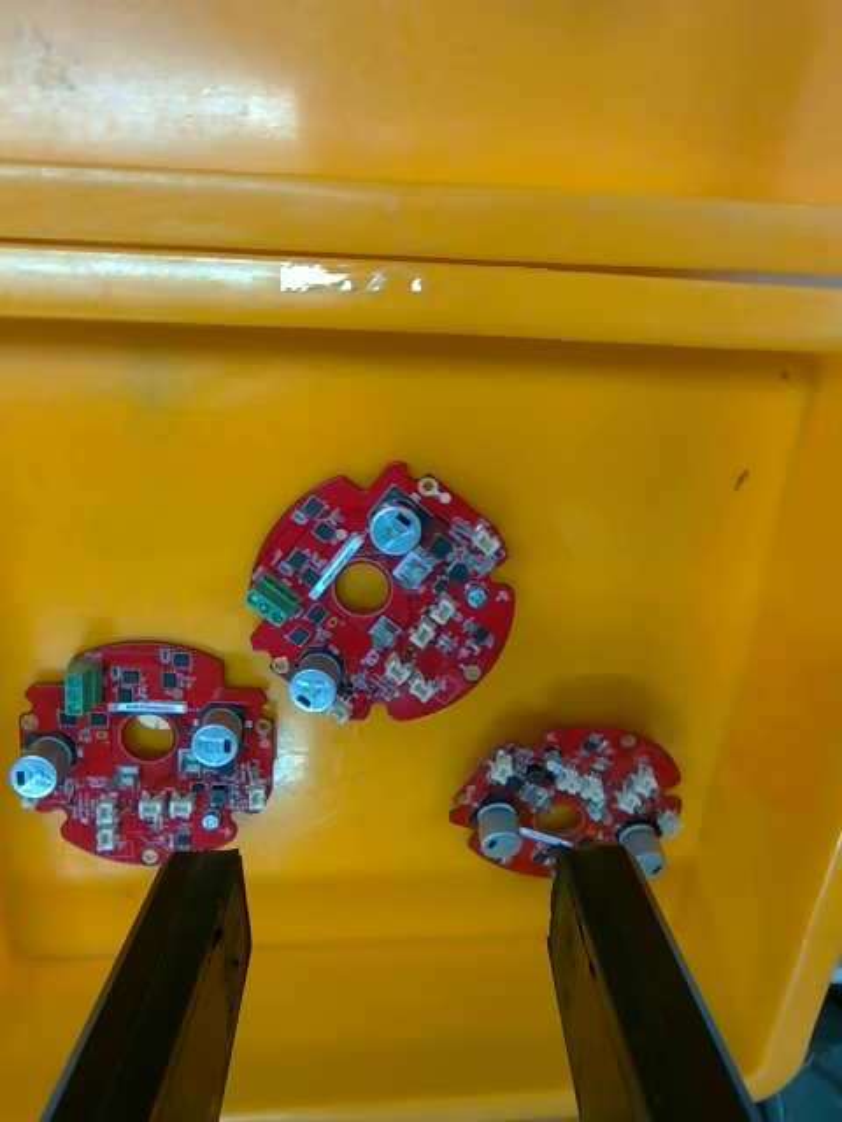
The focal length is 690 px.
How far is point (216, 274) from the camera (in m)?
0.151
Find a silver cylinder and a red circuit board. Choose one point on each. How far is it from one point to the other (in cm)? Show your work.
Silver cylinder: at (499, 831), depth ~ 27.0 cm
Red circuit board: at (597, 784), depth ~ 27.2 cm
Difference across the image ~ 4.3 cm
Depth difference = 27.2 - 27.0 = 0.2 cm
Straight-line distance = sqrt(difference across the image**2 + depth difference**2) = sqrt(4.3**2 + 0.2**2) = 4.3 cm
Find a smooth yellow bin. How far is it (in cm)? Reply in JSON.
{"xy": [621, 293], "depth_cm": 15.9}
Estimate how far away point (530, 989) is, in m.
0.300
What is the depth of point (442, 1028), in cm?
28.9
